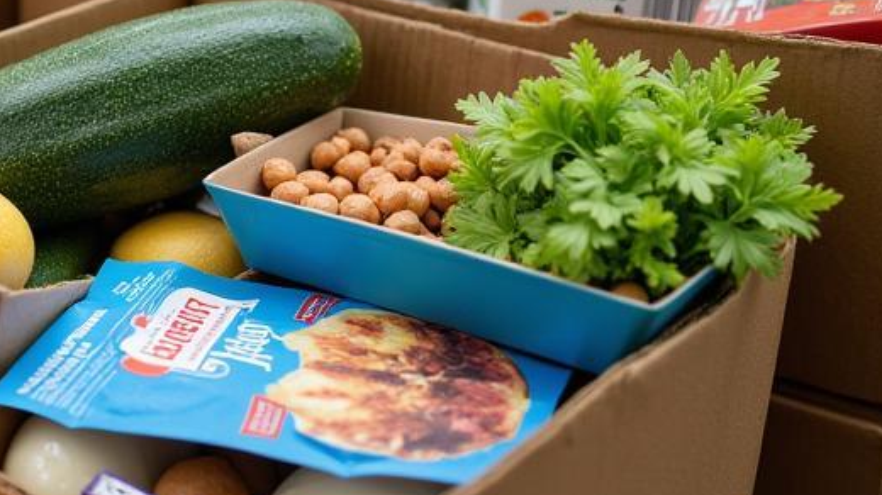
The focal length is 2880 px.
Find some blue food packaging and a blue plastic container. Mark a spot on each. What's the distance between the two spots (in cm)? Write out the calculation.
Blue food packaging: at (280, 373), depth: about 103.2 cm
Blue plastic container: at (431, 265), depth: about 104.3 cm
Offset across the image: about 6.8 cm
Depth offset = 104.3 - 103.2 = 1.1 cm
Distance = sqrt(offset across the image^2 + depth offset^2) = sqrt(6.8^2 + 1.1^2) = 6.9 cm
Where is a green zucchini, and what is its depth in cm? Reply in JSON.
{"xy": [114, 114], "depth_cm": 115.6}
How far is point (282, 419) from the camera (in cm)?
100.1
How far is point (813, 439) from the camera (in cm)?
118.5
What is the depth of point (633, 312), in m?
0.997
